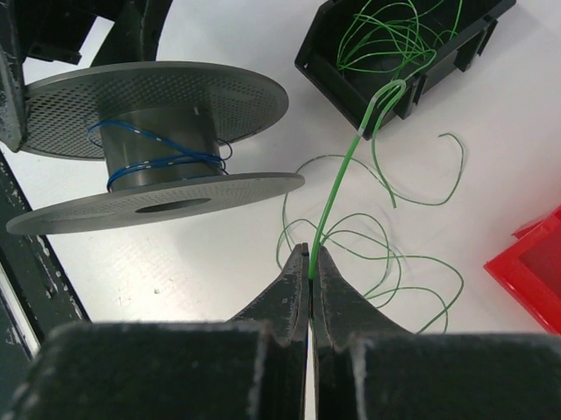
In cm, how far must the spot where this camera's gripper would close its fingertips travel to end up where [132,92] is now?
14.1

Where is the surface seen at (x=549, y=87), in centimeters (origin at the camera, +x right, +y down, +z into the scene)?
(28.9, -13.2, 37.9)

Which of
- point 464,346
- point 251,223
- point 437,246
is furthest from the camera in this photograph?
point 251,223

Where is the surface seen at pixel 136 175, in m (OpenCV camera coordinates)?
(-0.086, -0.021, 0.237)

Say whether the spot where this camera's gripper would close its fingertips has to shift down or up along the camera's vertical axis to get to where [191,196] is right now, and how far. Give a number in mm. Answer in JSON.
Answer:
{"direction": "up", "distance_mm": 26}

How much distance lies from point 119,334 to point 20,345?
0.449m

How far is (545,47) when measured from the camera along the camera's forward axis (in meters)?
0.392

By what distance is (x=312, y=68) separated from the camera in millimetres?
389

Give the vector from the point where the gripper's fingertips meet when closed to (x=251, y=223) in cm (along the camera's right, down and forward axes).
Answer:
(-4.2, -0.3, 24.4)

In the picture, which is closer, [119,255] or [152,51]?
[152,51]

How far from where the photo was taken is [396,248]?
0.363 m

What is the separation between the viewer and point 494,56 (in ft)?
1.306

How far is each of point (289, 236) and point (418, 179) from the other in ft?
0.473

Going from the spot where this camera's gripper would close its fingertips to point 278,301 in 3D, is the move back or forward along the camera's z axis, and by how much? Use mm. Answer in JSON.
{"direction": "back", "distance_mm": 59}

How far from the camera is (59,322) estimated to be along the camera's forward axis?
1.301 ft

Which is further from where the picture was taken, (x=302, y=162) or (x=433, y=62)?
(x=302, y=162)

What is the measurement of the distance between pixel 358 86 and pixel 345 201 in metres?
0.130

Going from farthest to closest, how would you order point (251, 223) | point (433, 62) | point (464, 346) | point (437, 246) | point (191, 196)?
point (251, 223) → point (437, 246) → point (433, 62) → point (191, 196) → point (464, 346)

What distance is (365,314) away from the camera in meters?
0.081

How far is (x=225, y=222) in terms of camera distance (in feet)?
1.305

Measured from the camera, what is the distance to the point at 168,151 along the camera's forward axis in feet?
0.777

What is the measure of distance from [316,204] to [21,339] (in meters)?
0.322

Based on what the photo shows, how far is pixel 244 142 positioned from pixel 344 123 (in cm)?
11.0

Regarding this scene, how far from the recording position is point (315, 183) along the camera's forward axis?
393mm

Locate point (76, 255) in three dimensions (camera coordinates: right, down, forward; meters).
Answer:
(-0.212, 0.047, 0.414)

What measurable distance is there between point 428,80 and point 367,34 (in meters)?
0.115
